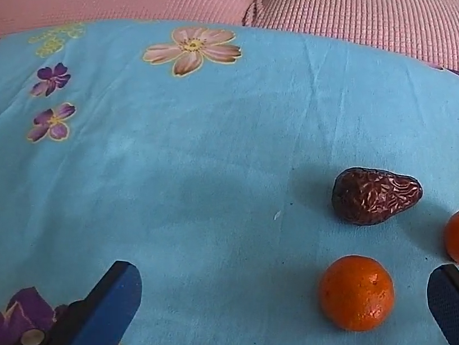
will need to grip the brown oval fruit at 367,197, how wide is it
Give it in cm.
2.9cm
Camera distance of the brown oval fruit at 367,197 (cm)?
17.6cm
